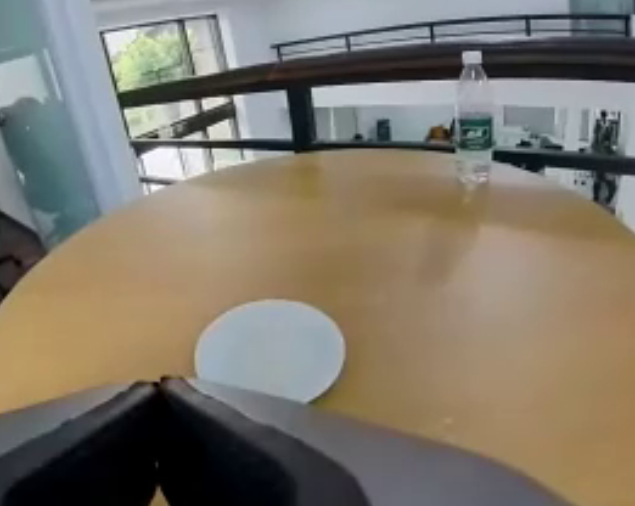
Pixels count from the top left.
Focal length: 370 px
Measure the straight-line distance from the surface at x=79, y=261 to the surface at x=371, y=18. Use a full sentence.

The distance of the surface at x=79, y=261 from the surface at x=371, y=18 is about 6545 mm.

Which of these two is further from the camera: the surface at x=249, y=176, the surface at x=339, y=310? Use a full sentence.

Ranking the surface at x=249, y=176 and the surface at x=339, y=310 by depth, the farther comes out as the surface at x=249, y=176.

depth from camera for the surface at x=465, y=392
Use a full sentence.

The camera sees the surface at x=465, y=392 at a depth of 345 mm.

How much distance lies between the surface at x=465, y=392 and the surface at x=480, y=225, point to point? Use a full sentence.

The distance from the surface at x=465, y=392 to the surface at x=480, y=225 is 309 mm.

what depth is the surface at x=480, y=225 at
Use a full sentence.

The surface at x=480, y=225 appears at a camera distance of 584 mm.

Tell me whether the surface at x=79, y=261 is closer to the camera than the surface at x=412, y=132. Yes or no?

Yes

How far is the surface at x=371, y=18 from me, looking through this camera? Use a full sentence.

The range from the camera to the surface at x=371, y=18 is 5645 mm.

